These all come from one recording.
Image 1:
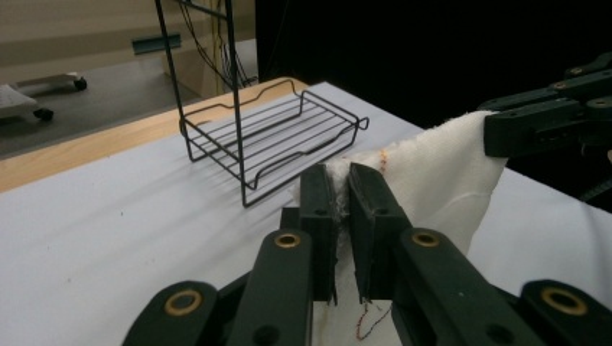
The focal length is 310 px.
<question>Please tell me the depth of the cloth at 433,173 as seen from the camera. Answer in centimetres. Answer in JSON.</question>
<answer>{"estimate_cm": 14.3}</answer>
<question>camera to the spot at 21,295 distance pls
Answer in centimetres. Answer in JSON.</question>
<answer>{"estimate_cm": 24.3}</answer>
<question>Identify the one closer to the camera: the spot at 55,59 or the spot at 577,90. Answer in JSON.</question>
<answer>{"estimate": "spot at 577,90"}</answer>
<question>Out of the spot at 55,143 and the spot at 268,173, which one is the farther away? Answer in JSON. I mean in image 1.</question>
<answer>{"estimate": "spot at 55,143"}</answer>
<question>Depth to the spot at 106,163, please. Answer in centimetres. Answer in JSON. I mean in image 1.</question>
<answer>{"estimate_cm": 37.0}</answer>
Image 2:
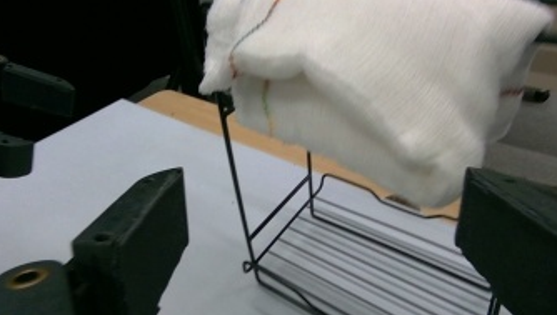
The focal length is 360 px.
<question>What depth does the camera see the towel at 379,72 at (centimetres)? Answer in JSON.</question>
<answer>{"estimate_cm": 13.8}</answer>
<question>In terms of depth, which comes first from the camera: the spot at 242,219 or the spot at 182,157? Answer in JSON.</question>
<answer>{"estimate": "spot at 242,219"}</answer>
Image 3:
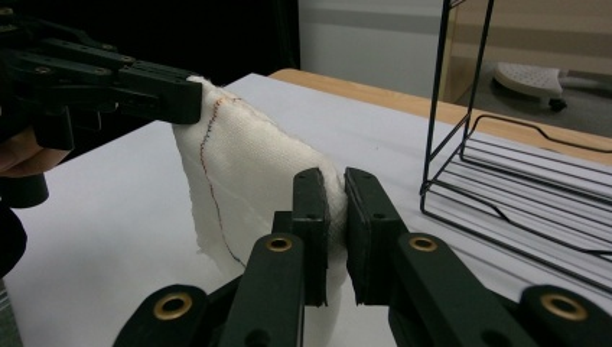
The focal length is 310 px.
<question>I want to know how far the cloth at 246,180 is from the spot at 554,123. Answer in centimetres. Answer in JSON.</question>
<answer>{"estimate_cm": 173.0}</answer>
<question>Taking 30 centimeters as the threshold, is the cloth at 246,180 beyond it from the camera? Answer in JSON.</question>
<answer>{"estimate": false}</answer>
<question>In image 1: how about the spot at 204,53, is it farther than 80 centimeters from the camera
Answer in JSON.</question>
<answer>{"estimate": true}</answer>
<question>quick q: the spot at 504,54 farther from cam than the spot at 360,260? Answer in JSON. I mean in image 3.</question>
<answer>{"estimate": true}</answer>
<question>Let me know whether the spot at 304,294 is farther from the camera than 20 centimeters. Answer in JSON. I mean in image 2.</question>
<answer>{"estimate": true}</answer>
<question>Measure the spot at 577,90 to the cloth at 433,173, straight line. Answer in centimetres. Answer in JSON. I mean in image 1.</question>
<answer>{"estimate_cm": 9.4}</answer>
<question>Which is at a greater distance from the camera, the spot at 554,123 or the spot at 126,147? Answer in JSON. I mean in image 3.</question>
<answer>{"estimate": "spot at 554,123"}</answer>
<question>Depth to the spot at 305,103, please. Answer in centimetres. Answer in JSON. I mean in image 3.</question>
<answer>{"estimate_cm": 54.9}</answer>
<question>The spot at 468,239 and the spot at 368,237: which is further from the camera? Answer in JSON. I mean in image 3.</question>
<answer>{"estimate": "spot at 468,239"}</answer>
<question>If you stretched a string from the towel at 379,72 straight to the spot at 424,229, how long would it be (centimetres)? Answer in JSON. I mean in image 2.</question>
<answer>{"estimate_cm": 30.2}</answer>
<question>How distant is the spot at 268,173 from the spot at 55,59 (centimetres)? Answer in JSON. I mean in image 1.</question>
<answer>{"estimate_cm": 121.4}</answer>
